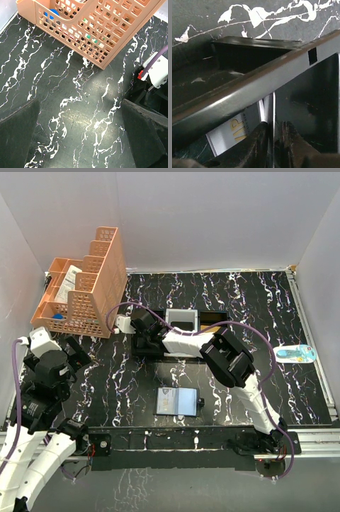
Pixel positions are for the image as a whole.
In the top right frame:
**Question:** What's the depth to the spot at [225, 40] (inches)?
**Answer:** 5.6 inches.

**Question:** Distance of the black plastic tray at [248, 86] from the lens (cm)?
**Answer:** 7.9 centimeters.

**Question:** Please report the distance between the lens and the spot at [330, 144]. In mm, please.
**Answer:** 145 millimeters.

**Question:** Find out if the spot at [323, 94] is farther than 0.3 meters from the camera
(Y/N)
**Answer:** N.

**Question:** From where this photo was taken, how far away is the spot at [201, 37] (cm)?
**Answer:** 14.2 centimeters.

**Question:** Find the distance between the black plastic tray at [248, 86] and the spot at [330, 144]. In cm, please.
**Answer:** 9.8 centimeters.

